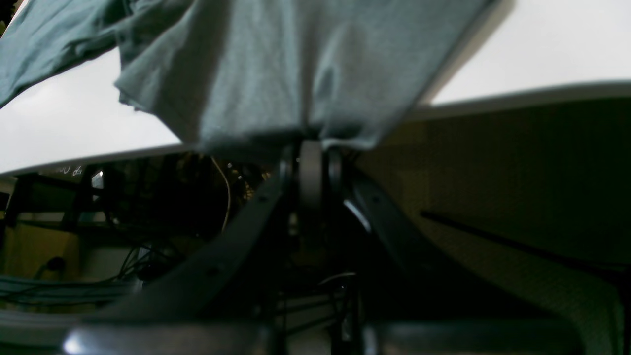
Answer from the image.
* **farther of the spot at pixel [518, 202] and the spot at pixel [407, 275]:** The spot at pixel [518, 202].
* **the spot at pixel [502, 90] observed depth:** 80 mm.
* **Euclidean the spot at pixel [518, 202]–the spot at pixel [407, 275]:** 748 mm.
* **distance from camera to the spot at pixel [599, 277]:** 553 mm.
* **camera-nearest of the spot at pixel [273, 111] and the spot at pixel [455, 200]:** The spot at pixel [273, 111].
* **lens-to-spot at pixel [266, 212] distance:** 77 mm.
